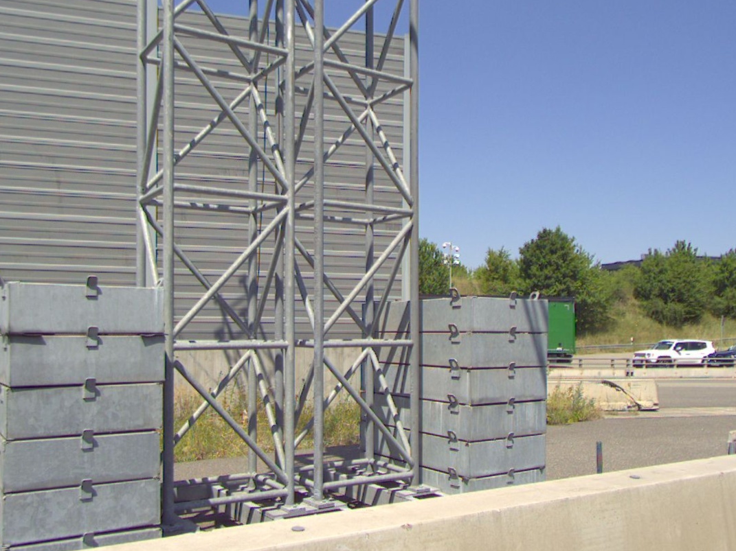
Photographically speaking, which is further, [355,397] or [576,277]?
[576,277]

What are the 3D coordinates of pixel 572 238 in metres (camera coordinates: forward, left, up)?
(67.91, -19.62, 3.34)

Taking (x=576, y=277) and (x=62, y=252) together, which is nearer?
(x=62, y=252)

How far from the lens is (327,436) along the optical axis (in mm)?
8423

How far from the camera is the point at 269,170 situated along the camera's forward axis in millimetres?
4286

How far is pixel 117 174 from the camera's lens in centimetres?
931

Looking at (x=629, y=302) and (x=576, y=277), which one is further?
(x=629, y=302)

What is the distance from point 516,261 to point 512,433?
212ft

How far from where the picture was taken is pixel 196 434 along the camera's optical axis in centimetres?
742

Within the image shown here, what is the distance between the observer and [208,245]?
9.75 metres

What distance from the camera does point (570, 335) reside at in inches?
1616

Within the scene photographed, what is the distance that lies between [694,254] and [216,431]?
75.9 meters

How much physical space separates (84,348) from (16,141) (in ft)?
22.7

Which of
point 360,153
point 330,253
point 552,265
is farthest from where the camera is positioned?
point 552,265

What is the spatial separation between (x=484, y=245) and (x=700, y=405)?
5380 cm

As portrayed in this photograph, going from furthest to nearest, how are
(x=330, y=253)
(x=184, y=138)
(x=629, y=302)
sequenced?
(x=629, y=302), (x=330, y=253), (x=184, y=138)

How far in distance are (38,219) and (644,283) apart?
70801mm

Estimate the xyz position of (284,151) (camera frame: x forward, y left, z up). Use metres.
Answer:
(4.59, 0.57, 0.80)

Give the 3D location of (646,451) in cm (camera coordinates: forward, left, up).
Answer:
(805, -321, -197)

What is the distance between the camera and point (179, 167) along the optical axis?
9669 millimetres

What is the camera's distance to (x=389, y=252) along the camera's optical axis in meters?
4.97

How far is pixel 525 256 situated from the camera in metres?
64.9

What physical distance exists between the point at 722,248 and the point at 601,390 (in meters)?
76.0
